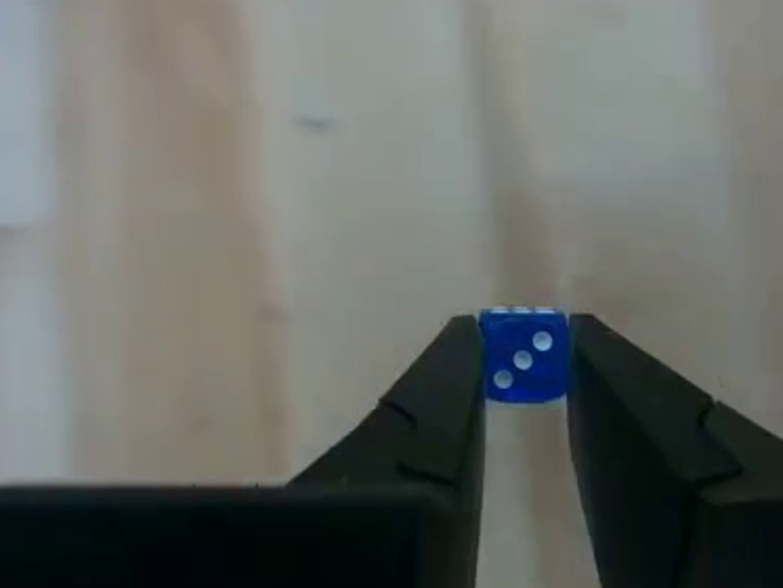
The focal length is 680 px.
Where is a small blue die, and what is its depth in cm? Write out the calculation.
Position in the image: (527, 332)
Opposite edges: (524, 307), (524, 402)
Span in pixels = 402 − 307 = 95 px
Real span ≈ 1.4 cm
Distance from the camera = focal length × real span / span in pixels = 680 × 1.4 / 95 = 10.0 cm
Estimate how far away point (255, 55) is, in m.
0.136
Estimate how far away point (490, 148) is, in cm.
13.1
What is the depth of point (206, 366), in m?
0.132
